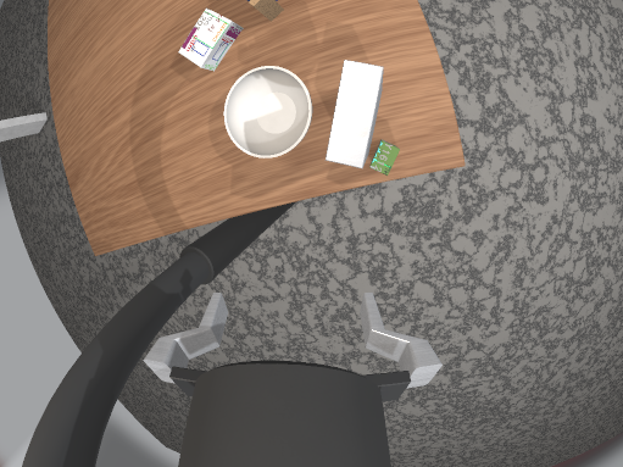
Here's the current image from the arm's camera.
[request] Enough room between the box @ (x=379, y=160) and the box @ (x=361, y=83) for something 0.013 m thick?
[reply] No.
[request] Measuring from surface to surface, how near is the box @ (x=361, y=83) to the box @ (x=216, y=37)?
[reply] 0.217 m.
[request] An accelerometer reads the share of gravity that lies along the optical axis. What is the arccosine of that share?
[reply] 26 deg.
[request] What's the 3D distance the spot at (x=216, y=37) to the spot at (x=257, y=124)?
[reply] 0.164 m.
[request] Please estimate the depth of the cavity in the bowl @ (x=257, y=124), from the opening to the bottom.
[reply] 0.042 m.
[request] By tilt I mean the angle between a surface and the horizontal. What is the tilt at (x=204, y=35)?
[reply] 0 deg.
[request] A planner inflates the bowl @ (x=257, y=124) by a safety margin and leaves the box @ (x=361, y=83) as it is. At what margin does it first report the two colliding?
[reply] 0.048 m.
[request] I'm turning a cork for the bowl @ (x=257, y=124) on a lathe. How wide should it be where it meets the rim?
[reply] 0.127 m.
